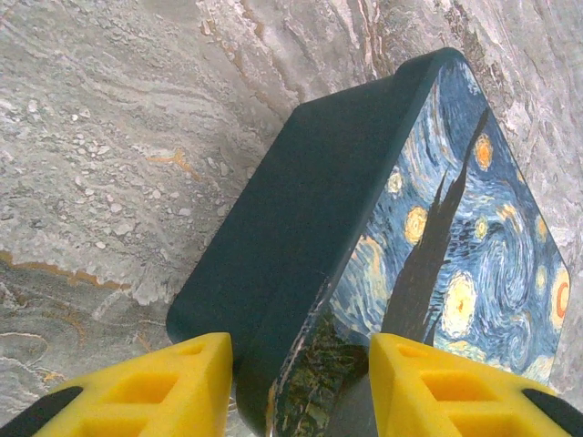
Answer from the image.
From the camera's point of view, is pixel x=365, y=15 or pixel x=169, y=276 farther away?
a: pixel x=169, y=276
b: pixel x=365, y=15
b
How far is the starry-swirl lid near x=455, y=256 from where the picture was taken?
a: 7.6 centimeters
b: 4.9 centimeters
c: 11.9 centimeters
c
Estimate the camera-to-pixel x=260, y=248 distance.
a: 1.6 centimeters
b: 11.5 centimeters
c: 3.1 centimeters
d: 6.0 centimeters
b
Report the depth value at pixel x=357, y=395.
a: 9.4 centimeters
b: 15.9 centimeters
a
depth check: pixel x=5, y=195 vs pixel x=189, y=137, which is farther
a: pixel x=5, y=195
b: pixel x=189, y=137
b
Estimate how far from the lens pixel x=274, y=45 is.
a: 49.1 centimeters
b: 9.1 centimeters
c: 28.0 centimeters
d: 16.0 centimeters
d
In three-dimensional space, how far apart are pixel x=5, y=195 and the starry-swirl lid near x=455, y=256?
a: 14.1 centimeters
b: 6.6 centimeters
a
